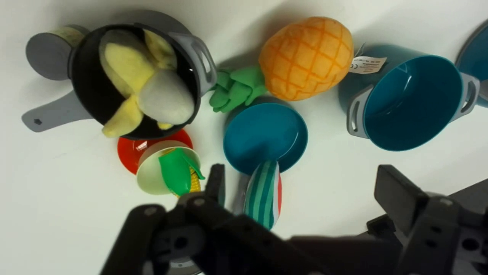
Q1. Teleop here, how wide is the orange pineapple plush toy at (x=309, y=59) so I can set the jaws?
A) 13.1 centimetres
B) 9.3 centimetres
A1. B

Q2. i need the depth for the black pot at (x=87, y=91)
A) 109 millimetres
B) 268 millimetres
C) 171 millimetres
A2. B

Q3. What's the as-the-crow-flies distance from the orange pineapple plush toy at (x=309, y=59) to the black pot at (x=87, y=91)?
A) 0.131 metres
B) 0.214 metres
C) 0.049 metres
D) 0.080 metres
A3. B

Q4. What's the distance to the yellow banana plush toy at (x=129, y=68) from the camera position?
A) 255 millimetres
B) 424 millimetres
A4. A

